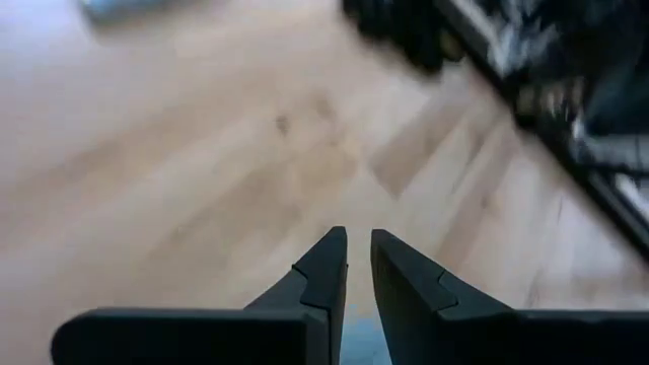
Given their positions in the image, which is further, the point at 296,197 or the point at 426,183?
the point at 426,183

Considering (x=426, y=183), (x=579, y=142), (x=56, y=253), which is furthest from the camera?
(x=579, y=142)

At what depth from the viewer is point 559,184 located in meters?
0.474

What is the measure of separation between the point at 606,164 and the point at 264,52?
52.1 cm

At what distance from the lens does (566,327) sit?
3.5 centimetres

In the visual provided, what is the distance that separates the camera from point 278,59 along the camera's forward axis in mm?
298

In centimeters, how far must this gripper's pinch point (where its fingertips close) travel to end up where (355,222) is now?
15.5

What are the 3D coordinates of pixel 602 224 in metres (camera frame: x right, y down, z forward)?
(0.416, 0.058, 0.490)

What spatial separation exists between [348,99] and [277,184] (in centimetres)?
12.8

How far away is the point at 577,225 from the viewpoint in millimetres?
449

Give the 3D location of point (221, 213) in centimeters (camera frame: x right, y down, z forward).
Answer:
(-6.9, 1.8, 21.4)

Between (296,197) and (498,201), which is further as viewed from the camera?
(498,201)

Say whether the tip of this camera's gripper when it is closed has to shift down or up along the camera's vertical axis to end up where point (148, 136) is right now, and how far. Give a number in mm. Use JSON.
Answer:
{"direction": "up", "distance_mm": 51}

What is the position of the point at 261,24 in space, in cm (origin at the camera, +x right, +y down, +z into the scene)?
(-6.2, -15.1, 30.6)

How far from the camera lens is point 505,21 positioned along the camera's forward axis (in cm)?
50.6

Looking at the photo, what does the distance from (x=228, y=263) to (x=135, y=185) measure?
7.3 cm

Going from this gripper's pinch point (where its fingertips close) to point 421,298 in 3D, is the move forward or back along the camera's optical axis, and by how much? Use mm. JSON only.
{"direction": "back", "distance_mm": 47}

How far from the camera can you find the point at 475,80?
482 mm

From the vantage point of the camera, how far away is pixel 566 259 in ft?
1.306

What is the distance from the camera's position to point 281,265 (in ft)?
0.718

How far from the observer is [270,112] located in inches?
10.55

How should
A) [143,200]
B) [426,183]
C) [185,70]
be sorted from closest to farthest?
[143,200] → [185,70] → [426,183]

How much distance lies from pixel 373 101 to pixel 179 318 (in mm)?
328

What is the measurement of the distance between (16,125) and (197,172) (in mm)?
96

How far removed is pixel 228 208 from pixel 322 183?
7.9cm

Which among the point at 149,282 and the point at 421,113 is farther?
the point at 421,113

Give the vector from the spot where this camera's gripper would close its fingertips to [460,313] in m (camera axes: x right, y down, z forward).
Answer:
(0.013, 0.003, -0.054)
